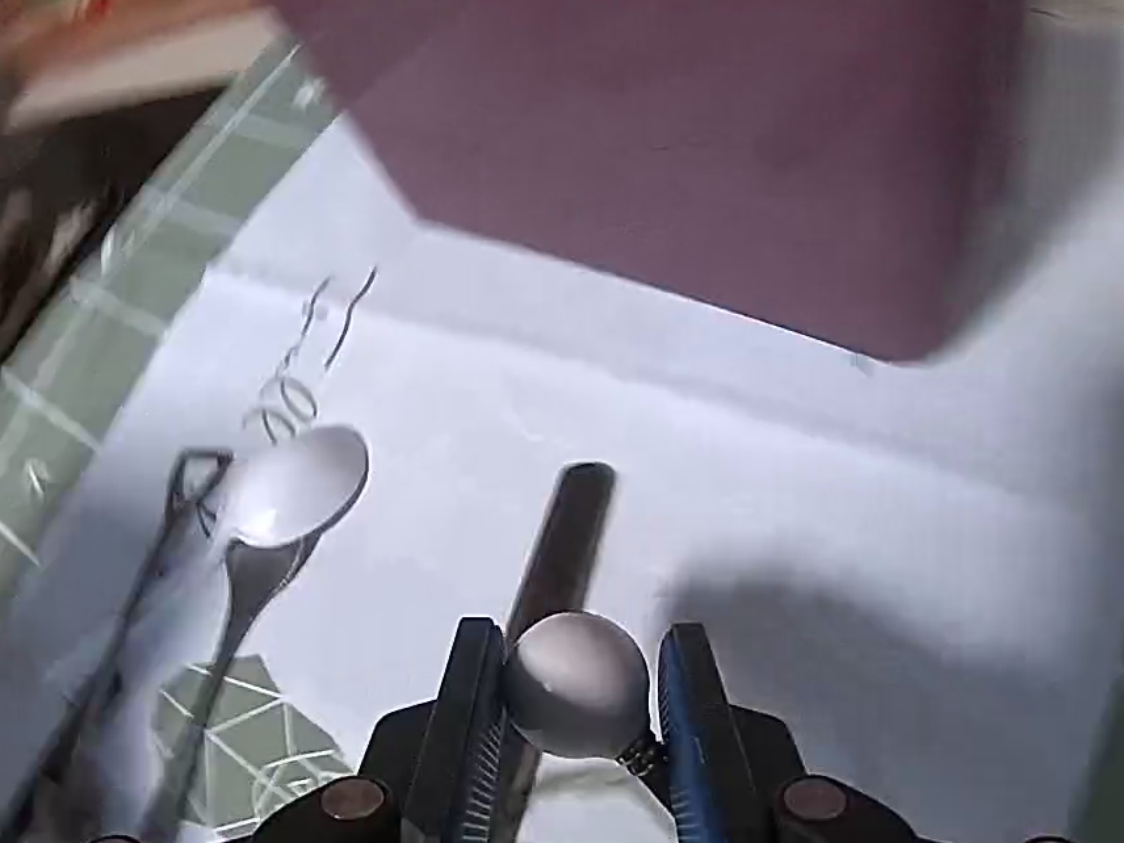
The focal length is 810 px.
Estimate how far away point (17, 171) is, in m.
0.297
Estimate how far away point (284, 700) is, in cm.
18.1
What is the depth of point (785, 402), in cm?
18.1
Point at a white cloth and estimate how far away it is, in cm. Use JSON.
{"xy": [847, 493], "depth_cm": 16.6}
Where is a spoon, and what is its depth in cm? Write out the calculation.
Position in the image: (579, 683)
Endpoints: (576, 757), (628, 633)
Span in pixels = sqrt((628 - 576)**2 + (757 - 633)**2) = 134 px
Actual span ~ 2.0 cm
Distance = focal length * actual span / span in pixels = 810 * 2.0 / 134 = 12.1 cm
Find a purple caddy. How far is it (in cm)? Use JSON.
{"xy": [650, 100], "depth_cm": 14.5}
